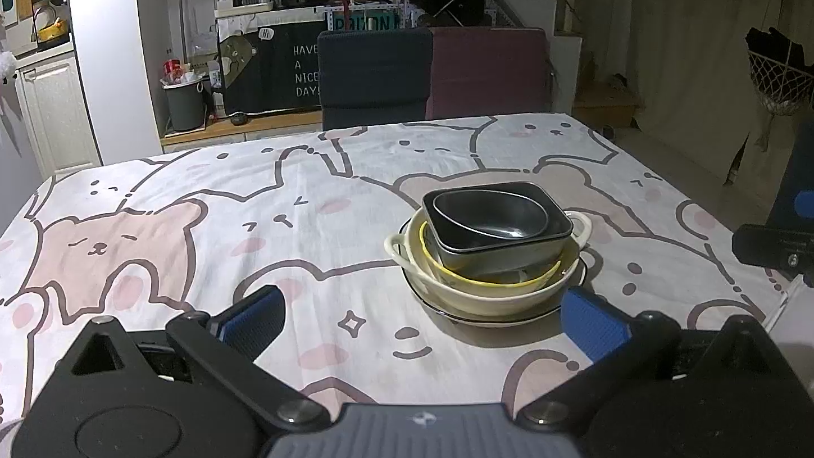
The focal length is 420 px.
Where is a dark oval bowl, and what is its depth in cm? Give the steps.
Pixel: (506, 216)
Endpoints: (433, 203), (547, 222)
Apparent span = √((547 − 433)² + (222 − 203)²) = 116 px
Actual span ≈ 11.6 cm
Depth = focal length × actual span ÷ apparent span = 420 × 11.6 ÷ 116 = 42.0 cm
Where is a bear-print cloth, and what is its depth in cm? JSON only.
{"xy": [141, 241], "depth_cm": 48.7}
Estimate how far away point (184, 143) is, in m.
2.08
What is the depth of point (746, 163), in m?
2.02
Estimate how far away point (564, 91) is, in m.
2.65
